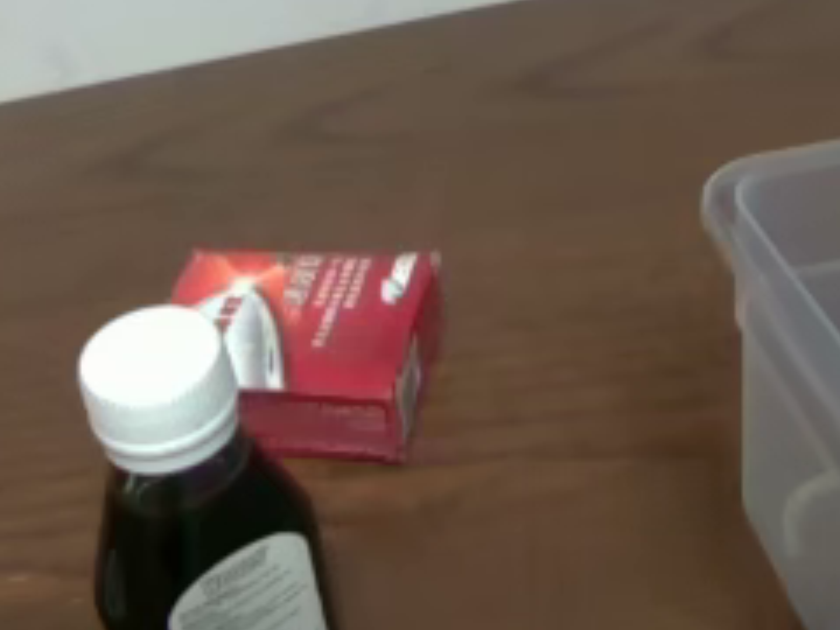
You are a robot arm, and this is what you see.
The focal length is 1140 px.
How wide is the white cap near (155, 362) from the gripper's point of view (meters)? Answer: About 0.029 m, judging by the image.
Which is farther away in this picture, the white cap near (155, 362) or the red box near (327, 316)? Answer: The red box lies farther out.
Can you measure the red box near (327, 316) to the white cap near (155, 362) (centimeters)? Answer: ~13.4 cm
